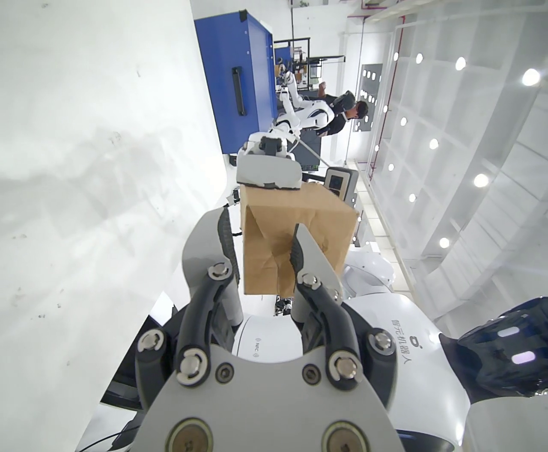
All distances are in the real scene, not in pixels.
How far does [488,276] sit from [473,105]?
11.728 feet

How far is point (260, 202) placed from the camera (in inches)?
5.55

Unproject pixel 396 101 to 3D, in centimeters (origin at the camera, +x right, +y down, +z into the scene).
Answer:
(402.3, -402.4, 608.9)

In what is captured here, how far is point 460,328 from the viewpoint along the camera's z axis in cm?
427.1

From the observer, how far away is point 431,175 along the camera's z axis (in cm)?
501.9

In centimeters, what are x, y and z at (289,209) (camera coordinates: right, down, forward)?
(1.5, -1.5, 13.9)

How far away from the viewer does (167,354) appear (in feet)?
0.229

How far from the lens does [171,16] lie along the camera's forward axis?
1.339 feet

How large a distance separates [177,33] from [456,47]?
266.91 inches

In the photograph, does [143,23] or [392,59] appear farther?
[392,59]

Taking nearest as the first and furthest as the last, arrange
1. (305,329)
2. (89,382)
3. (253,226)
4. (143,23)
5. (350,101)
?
(305,329) → (253,226) → (89,382) → (143,23) → (350,101)

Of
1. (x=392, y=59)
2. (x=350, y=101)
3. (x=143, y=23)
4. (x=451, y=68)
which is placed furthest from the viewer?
(x=392, y=59)

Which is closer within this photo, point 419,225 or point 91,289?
point 91,289

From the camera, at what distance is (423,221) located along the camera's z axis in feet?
17.891

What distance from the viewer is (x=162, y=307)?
889 millimetres

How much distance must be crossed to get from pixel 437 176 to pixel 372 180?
2698 millimetres

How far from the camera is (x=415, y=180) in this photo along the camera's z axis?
5621 millimetres

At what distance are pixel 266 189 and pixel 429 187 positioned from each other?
21.414 feet

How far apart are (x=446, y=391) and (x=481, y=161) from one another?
233.35 inches

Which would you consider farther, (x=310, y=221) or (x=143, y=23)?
(x=143, y=23)

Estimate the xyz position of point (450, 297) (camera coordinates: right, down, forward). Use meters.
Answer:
(4.163, 1.505, 4.420)

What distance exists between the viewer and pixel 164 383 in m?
0.063

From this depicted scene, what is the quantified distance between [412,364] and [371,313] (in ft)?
0.340
